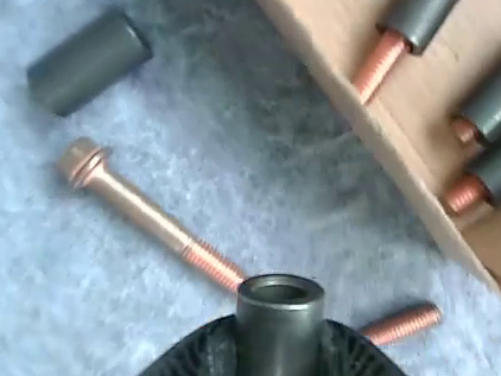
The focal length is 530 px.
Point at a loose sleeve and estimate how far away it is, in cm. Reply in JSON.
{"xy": [89, 62], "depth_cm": 15.9}
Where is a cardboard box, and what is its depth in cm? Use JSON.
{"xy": [412, 173], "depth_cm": 13.9}
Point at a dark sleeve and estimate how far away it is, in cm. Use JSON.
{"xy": [279, 362], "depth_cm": 11.0}
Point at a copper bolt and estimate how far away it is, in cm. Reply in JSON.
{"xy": [152, 217], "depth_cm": 17.6}
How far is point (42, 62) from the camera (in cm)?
16.0
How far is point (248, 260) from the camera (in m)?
0.191
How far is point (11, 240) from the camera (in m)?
0.182
